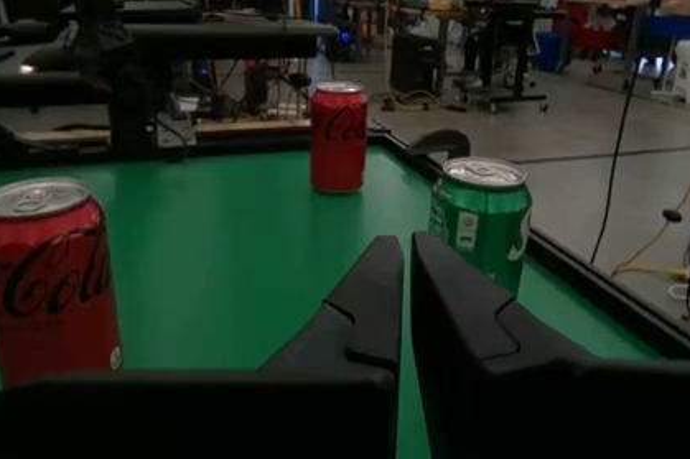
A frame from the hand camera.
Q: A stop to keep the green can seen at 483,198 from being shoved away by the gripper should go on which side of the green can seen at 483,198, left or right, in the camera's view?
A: Right
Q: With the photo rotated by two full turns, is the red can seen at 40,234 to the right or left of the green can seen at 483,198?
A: Left
